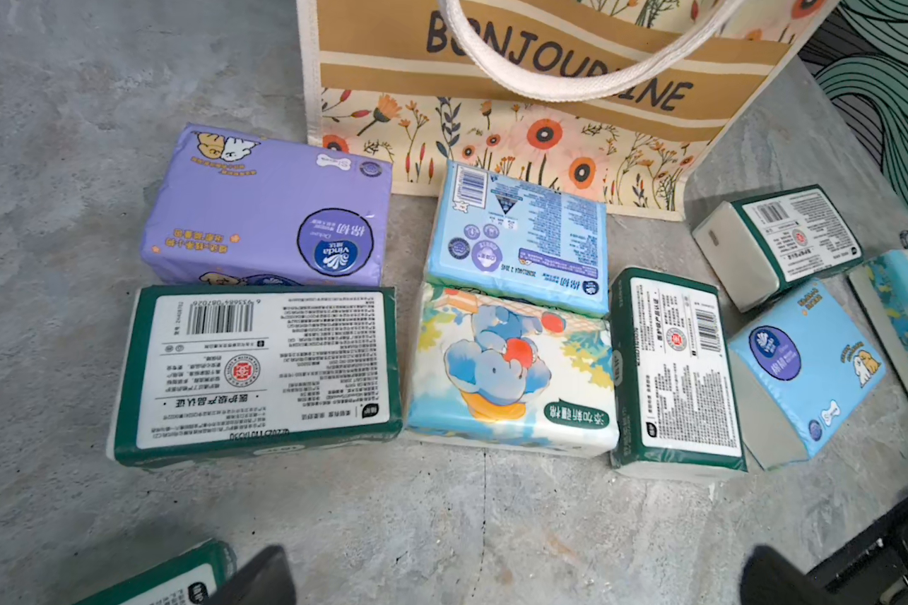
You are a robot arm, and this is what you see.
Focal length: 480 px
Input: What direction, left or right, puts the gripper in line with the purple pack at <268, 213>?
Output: left
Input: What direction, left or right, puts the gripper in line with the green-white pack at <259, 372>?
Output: left
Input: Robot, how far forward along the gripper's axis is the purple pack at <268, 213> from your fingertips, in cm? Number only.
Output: 22.4
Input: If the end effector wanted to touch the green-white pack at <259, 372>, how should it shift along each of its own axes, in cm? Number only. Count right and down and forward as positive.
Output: [-14.0, 6.6, 15.1]
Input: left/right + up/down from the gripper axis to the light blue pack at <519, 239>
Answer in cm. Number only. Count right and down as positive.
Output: [0.2, 3.7]
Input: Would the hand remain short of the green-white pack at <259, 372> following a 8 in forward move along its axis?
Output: no
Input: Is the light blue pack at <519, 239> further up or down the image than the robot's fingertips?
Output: up
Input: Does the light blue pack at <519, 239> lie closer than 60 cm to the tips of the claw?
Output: yes
